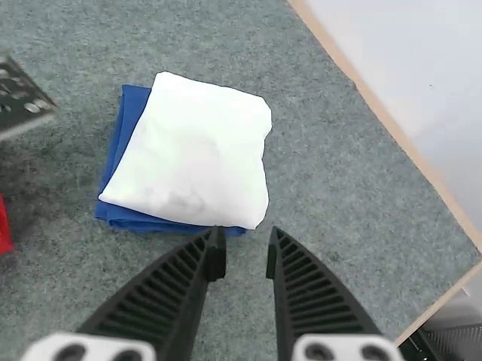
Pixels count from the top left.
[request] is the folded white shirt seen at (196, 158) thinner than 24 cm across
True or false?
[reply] true
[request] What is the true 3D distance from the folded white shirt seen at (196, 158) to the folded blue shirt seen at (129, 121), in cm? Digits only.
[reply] 7.2
